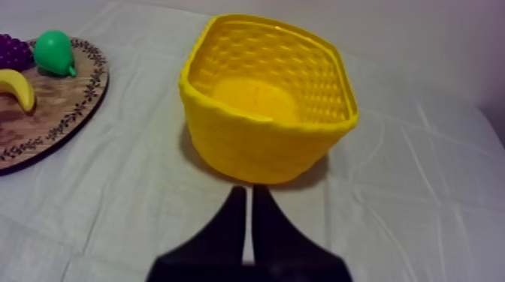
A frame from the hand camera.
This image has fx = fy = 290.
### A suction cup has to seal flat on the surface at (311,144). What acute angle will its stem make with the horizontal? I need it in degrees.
~7 degrees

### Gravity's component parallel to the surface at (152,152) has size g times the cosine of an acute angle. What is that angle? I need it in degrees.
~90 degrees

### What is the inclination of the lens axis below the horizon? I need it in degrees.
~46 degrees

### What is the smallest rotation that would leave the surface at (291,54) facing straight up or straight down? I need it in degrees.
~83 degrees

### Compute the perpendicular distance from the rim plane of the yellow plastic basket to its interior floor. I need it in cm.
~11 centimetres

